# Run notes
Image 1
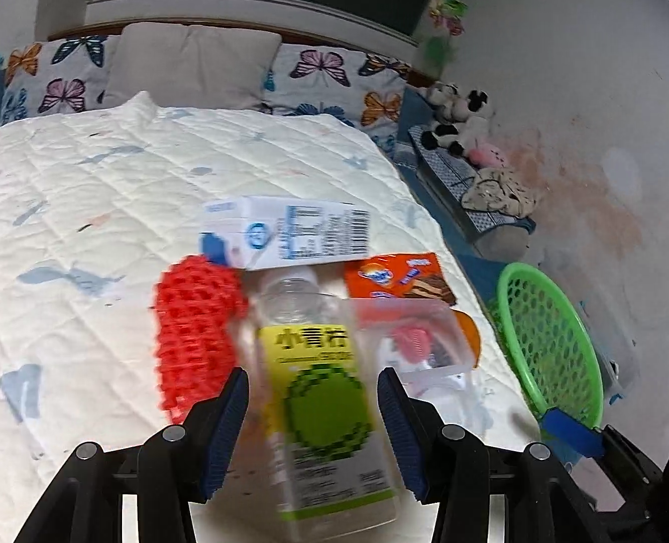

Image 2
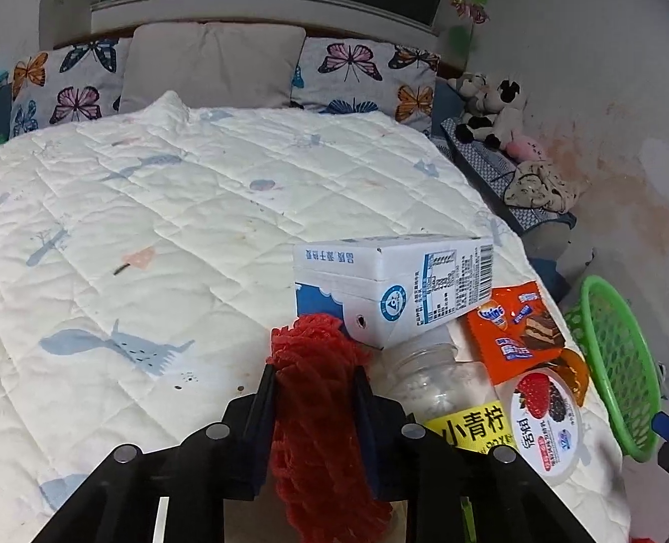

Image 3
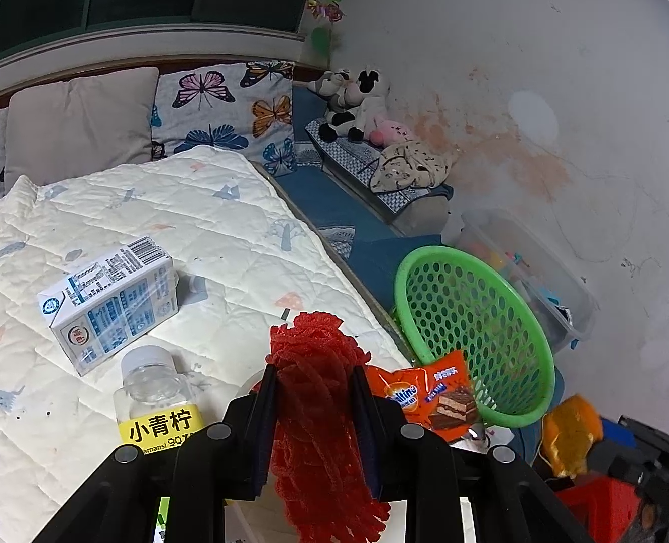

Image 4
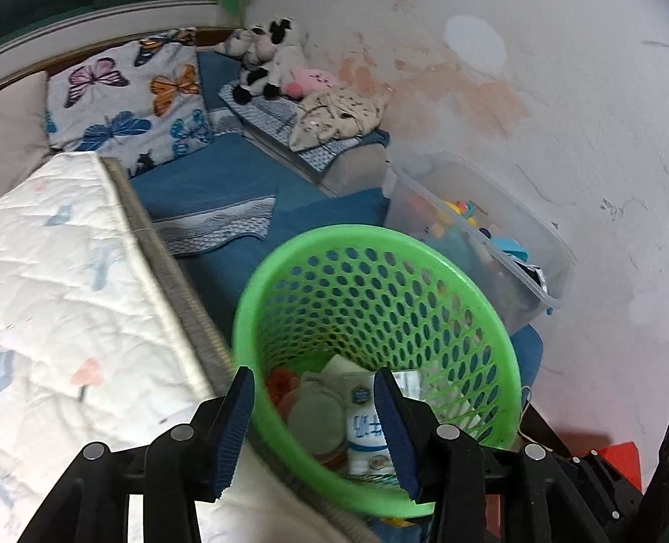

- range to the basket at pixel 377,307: 0.391 metres
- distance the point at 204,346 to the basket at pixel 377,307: 0.236 metres
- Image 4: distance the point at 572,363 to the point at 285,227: 0.921 metres
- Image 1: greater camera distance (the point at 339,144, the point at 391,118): The point at 391,118
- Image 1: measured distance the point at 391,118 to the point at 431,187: 0.337 metres
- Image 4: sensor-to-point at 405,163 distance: 0.648 metres
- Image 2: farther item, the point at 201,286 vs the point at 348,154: The point at 348,154
